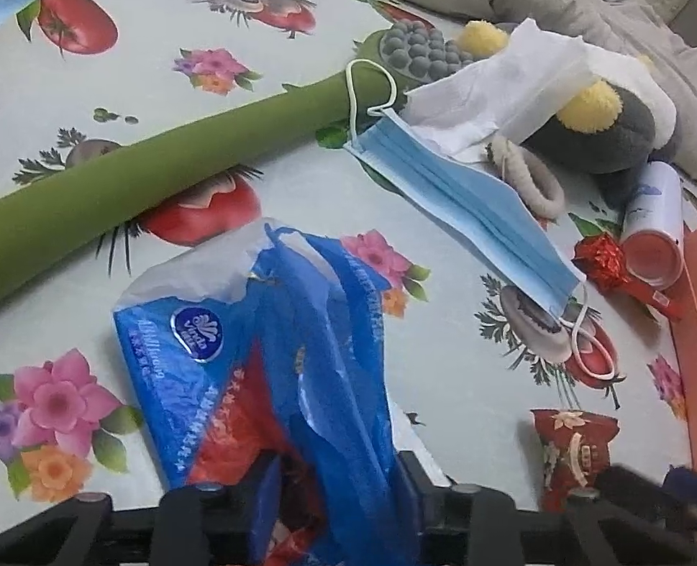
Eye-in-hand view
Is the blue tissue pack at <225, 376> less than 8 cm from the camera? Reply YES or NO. NO
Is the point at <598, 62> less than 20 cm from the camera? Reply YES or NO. NO
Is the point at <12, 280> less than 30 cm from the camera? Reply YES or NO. YES
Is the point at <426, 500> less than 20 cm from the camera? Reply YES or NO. YES
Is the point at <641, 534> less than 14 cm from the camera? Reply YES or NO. YES
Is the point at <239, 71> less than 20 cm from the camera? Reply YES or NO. NO
